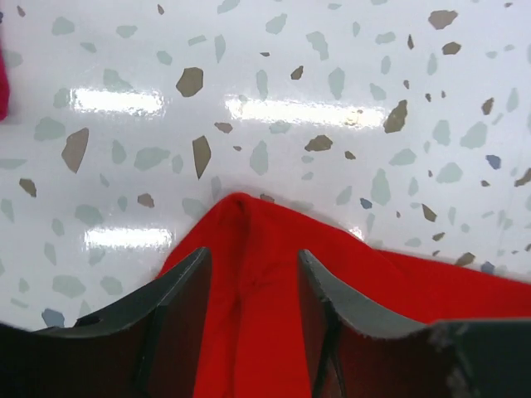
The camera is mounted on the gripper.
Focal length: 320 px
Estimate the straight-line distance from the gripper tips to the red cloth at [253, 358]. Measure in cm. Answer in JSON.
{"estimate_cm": 12.3}
